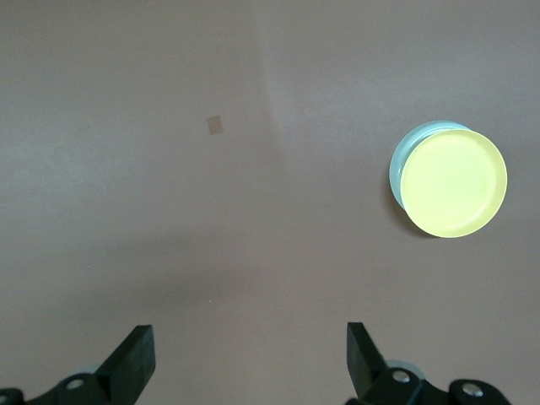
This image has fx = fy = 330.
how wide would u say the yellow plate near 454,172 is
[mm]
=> Something like 179 mm.
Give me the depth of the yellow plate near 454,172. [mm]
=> About 562 mm from the camera.
